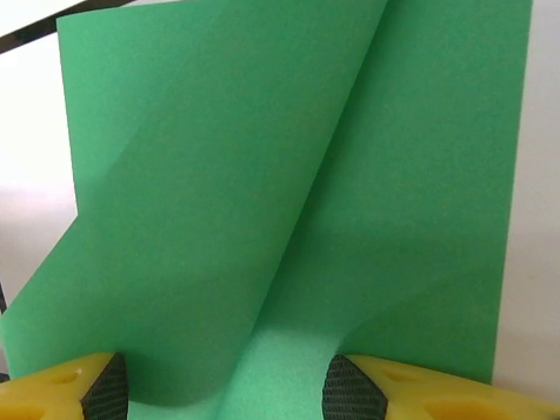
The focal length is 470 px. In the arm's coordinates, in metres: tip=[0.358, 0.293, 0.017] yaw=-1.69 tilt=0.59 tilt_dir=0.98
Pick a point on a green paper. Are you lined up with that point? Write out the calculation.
Green paper: at (159, 274)
Spot straight below the gripper: (233, 375)
Error right in the image ≈ -0.009 m
Error up in the image ≈ 0.023 m
Image right, in the arm's axes = (cos(yaw), sin(yaw)) = (cos(-1.69), sin(-1.69)) = (-0.119, -0.993)
Image up, in the arm's axes = (-sin(yaw), cos(yaw)) = (0.993, -0.119)
Move = error right × image right + error up × image up = -0.009 × (-0.119, -0.993) + 0.023 × (0.993, -0.119) = (0.024, 0.006) m
Target = tip + move = (0.358, 0.293) + (0.024, 0.006) = (0.382, 0.299) m
Distance to move = √(0.024² + 0.006²) = 0.025 m
Lined up (within 0.02 m)? 0.025 ≥ 0.02, so no
